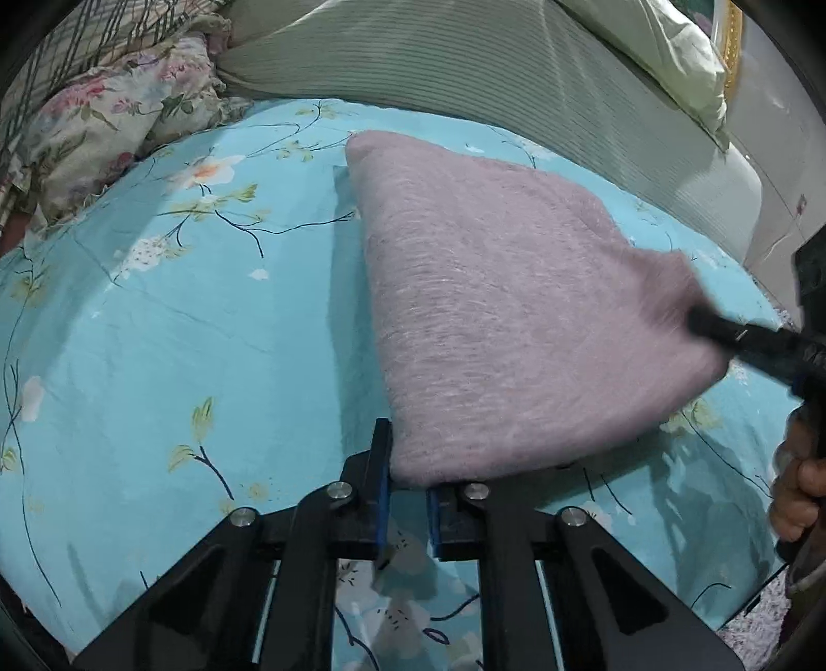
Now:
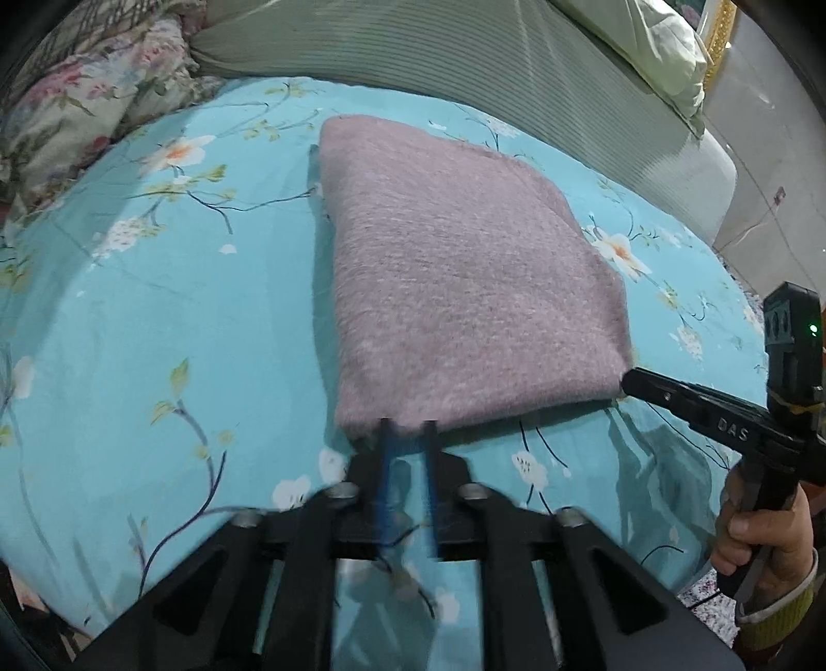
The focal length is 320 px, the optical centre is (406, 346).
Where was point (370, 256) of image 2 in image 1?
[427, 285]
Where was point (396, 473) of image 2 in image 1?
hidden
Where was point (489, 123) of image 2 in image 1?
[524, 146]
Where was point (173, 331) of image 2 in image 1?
[196, 363]
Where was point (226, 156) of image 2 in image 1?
[257, 176]
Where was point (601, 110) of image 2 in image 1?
[633, 129]
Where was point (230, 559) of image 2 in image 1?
on the gripper
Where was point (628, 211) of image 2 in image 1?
[666, 233]
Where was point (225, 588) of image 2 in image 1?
on the gripper
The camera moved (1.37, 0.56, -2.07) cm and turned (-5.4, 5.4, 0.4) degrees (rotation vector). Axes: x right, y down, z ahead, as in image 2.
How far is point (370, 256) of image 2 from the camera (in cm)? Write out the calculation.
In image 1: (427, 285)
Lens distortion: small
Corrected for the turn = (427, 285) rotated by (5.4, -5.4, -0.4) degrees = (396, 253)
Disparity in x = 396 - 370 = 26 px
Pixels from centre = 396 - 406 = -10 px
Depth = (focal length · move right - pixels from centre · move ahead) / disparity = (320 · 1.37 - (-10) · (-2.07)) / 26 = (438.4 - 20.7) / 26 = 417.7 / 26 = 16.1 cm
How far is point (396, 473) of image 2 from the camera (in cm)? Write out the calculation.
In image 1: hidden, so can't triangulate
Depth by eye ≈ 13.6 cm
